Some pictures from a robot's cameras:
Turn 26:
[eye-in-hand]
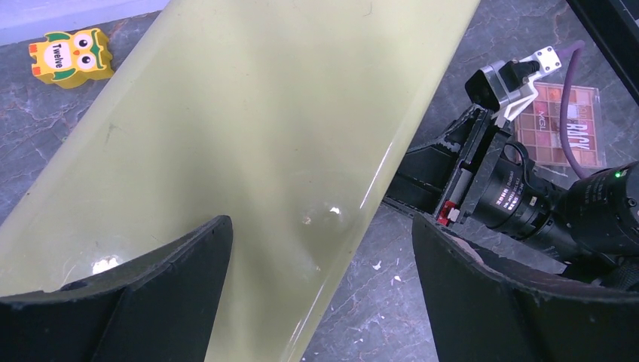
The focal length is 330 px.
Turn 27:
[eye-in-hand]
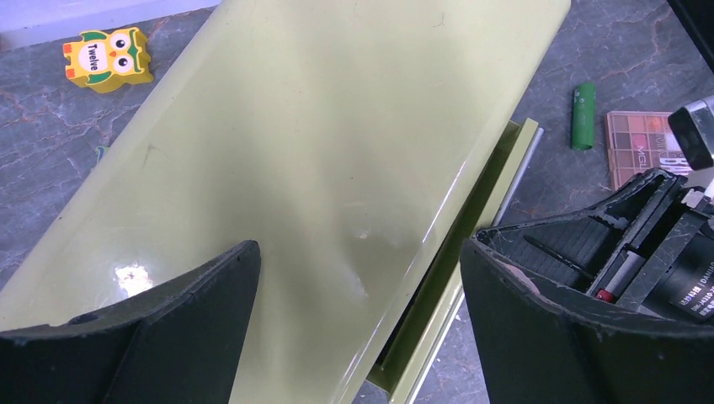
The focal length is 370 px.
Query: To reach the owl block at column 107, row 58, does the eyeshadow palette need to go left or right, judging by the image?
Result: Left.
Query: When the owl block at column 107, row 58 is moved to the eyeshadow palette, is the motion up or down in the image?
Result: Down.
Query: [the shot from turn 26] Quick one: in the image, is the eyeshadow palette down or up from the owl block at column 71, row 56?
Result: Down.
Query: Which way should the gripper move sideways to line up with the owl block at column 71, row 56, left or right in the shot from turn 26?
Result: Left.
